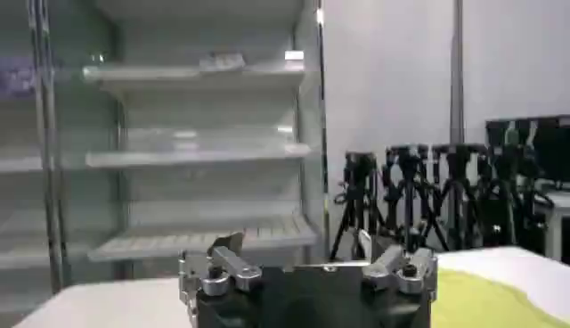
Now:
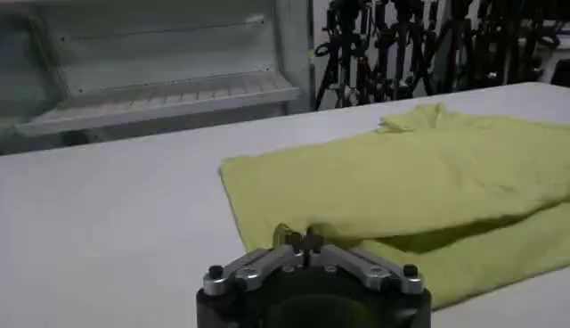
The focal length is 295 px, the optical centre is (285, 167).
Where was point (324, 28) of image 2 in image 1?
[341, 183]
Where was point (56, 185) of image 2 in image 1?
[120, 315]
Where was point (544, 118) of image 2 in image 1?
[509, 286]
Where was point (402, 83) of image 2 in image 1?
[413, 230]
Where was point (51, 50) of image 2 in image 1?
[126, 191]
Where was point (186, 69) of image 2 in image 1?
[225, 209]
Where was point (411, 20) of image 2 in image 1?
[416, 179]
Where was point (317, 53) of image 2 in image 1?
[335, 201]
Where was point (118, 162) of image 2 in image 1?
[166, 299]
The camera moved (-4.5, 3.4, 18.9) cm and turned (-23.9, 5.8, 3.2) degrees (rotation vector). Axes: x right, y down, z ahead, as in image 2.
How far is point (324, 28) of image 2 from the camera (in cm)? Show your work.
Same point in image 1: (341, 183)
Lens distortion: small
Without the rotation = (341, 183) rotated by (23.9, -5.8, -3.2) degrees = (310, 53)
Parallax in y = 53 - 28 = 25 px
Pixels from centre = 53 - 167 = -114 px
Depth = (focal length · move down - pixels from centre · move ahead) / parallax = (295 · 3.4 - (-114) · 18.9) / 25 = (1003 - (-2154.6)) / 25 = 3157.6 / 25 = 126.3 cm
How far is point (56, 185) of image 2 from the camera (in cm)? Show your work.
Same point in image 1: (120, 315)
Lens distortion: small
Without the rotation = (120, 315) rotated by (23.9, -5.8, -3.2) degrees = (105, 194)
Parallax in x = 105 - 56 = 49 px
Pixels from centre = 105 - 285 = -180 px
Depth = (focal length · move right - pixels from centre · move ahead) / parallax = (295 · (-4.5) - (-180) · 18.9) / 49 = (-1327.5 - (-3402)) / 49 = 2074.5 / 49 = 42.3 cm
